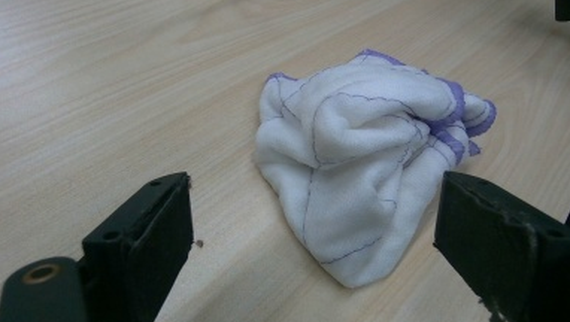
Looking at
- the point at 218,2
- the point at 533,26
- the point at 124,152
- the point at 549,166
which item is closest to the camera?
the point at 124,152

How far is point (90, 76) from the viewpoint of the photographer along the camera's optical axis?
0.185 metres

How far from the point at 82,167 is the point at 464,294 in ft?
0.608

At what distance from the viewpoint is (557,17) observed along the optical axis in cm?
24.6

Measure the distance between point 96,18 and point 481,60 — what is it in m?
0.292

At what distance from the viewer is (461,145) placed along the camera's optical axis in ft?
0.494

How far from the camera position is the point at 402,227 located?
0.146 meters

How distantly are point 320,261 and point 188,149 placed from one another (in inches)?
3.37

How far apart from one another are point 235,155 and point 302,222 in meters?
0.052

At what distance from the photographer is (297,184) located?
0.151m

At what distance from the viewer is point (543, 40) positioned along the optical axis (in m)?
0.306

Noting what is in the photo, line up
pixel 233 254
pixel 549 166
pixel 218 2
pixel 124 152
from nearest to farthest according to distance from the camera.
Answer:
pixel 233 254 < pixel 124 152 < pixel 549 166 < pixel 218 2

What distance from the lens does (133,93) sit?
18.3 cm

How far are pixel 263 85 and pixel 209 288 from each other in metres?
0.124

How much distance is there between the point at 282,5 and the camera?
26.5 cm

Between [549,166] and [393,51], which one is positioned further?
[393,51]

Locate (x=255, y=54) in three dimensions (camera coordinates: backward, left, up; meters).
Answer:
(-0.222, 0.020, 0.073)

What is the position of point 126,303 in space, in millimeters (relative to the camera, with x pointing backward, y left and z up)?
(-64, 32, -28)

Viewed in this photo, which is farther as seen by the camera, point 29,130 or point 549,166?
point 549,166

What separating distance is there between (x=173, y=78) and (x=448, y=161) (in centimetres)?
15.8

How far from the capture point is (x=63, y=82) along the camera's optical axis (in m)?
0.179

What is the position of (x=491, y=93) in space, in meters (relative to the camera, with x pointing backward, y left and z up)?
(-0.241, -0.156, 0.051)
